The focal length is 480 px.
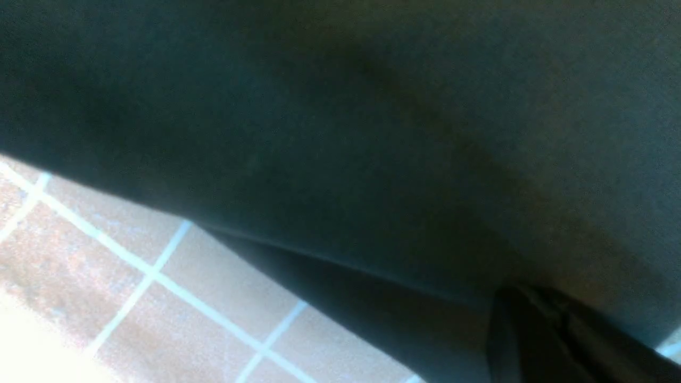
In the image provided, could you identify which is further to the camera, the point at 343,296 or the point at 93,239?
the point at 93,239

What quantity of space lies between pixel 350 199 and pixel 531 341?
0.055m

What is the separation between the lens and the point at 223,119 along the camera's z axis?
12.3 centimetres

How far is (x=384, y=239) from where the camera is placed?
0.126 m

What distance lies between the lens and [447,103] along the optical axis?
11.4cm

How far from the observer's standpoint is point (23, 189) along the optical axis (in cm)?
17.4

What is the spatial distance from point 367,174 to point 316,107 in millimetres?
21

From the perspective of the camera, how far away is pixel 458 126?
0.115 metres

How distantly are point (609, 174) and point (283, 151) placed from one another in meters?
0.078

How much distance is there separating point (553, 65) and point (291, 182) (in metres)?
0.068

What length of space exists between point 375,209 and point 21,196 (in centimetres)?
13.6

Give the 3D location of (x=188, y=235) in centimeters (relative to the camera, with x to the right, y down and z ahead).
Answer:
(-5.6, 1.2, 16.6)

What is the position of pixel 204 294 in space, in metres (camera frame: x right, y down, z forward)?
(-0.052, 0.034, 0.174)

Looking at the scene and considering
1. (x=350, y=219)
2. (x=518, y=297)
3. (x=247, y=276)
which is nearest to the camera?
(x=518, y=297)

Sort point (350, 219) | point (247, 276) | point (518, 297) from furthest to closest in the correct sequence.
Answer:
point (247, 276)
point (350, 219)
point (518, 297)

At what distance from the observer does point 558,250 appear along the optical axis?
12.0 cm

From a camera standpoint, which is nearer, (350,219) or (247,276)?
(350,219)

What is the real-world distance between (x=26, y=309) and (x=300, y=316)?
0.116m

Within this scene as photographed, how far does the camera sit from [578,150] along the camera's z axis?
11.3 cm

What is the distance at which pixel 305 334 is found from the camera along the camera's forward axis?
0.171 metres

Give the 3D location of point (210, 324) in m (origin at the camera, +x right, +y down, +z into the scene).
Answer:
(-0.051, 0.046, 0.178)

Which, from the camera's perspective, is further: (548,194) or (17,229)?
(17,229)

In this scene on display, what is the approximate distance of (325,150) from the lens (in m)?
0.121
